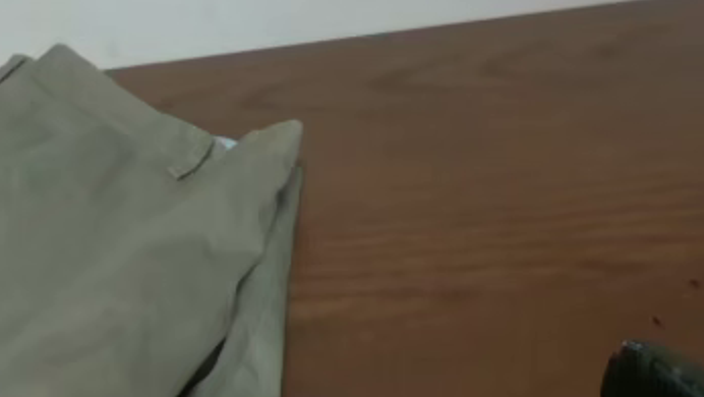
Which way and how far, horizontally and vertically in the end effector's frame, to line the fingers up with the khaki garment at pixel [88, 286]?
left by 0.093 m, down by 0.116 m
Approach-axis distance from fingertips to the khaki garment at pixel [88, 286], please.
0.168 m
